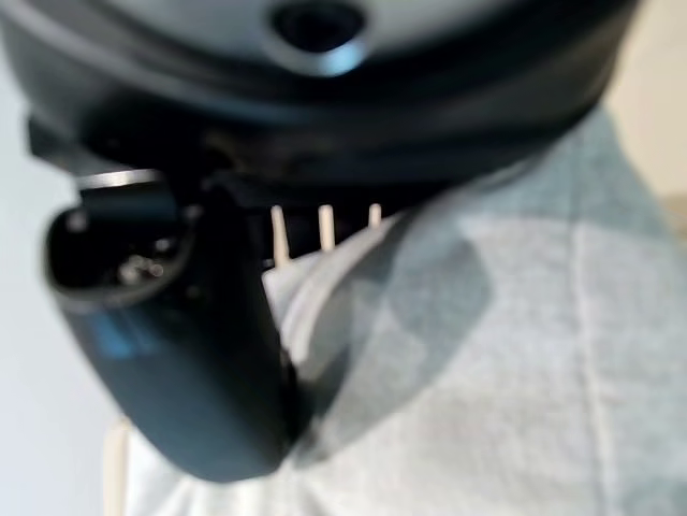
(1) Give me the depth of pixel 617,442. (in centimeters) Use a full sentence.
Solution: The z-distance from the camera to pixel 617,442 is 7.3 centimeters.
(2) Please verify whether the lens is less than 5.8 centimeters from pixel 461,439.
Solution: Nope.
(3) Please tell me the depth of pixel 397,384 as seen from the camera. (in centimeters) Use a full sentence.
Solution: The estimated depth of pixel 397,384 from the camera is 9.2 centimeters.
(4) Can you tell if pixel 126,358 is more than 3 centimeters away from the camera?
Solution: Yep.
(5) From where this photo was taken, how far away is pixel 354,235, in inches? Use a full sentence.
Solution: From where the picture was taken, pixel 354,235 is about 4.2 inches away.
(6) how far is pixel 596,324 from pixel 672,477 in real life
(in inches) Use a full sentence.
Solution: Pixel 672,477 and pixel 596,324 sit about 1.4 inches from each other.
